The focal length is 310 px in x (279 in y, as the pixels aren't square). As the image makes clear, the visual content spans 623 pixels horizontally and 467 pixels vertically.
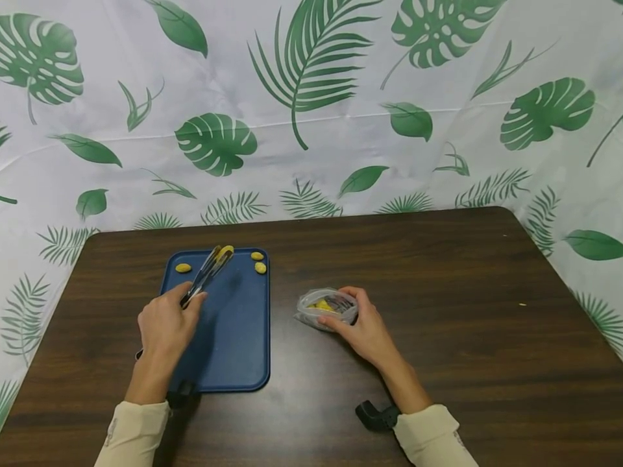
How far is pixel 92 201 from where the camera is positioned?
631 mm

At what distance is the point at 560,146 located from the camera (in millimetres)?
669

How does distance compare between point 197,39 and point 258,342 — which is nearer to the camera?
point 197,39

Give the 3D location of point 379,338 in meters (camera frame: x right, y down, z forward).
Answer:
(0.105, 0.182, 0.499)

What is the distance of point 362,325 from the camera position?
51.4 centimetres

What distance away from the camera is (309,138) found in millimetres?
587

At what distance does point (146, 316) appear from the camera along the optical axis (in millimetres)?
425

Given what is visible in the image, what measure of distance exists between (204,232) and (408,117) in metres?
0.515

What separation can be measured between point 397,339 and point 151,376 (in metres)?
0.413

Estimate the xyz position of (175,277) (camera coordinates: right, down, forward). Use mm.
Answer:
(-289, 104, 630)

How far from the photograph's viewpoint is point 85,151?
0.540 m

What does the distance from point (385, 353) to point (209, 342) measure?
300mm

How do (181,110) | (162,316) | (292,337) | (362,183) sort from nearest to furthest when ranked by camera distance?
(162,316), (181,110), (292,337), (362,183)

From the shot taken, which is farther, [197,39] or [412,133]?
[412,133]

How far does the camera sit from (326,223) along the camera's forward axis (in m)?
0.769

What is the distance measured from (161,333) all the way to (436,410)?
0.392 meters

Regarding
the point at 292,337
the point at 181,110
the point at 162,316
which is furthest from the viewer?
the point at 292,337

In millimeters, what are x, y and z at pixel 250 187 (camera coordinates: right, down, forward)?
(-133, -111, 664)

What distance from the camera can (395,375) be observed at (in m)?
0.474

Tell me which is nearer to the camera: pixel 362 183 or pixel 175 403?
pixel 175 403

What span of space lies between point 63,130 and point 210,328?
18.73 inches

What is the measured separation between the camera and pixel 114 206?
654mm

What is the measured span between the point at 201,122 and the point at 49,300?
51.5cm
